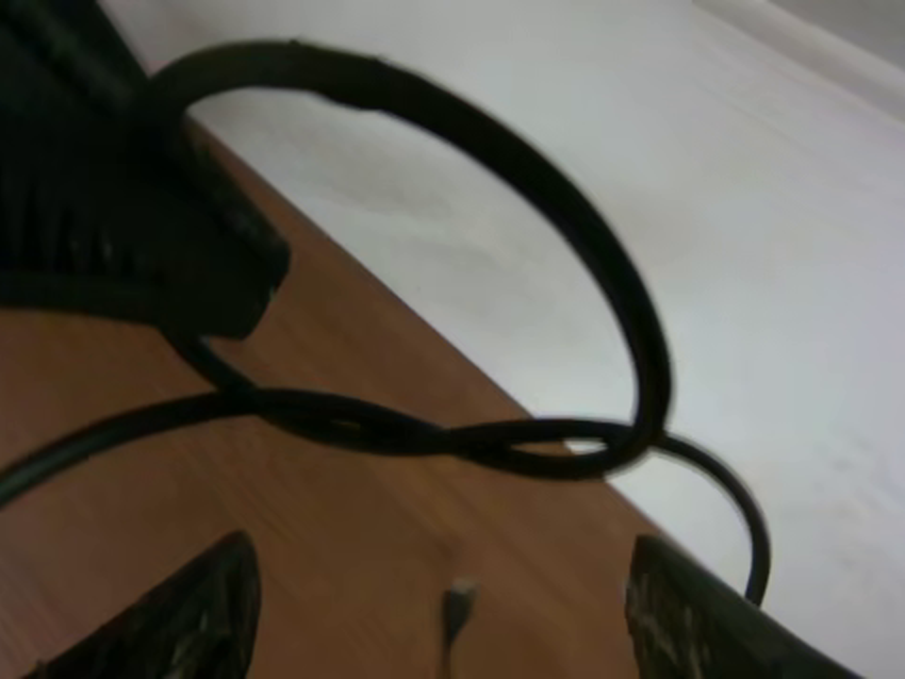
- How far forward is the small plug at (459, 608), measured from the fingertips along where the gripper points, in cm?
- The small plug at (459, 608) is 26.3 cm ahead.
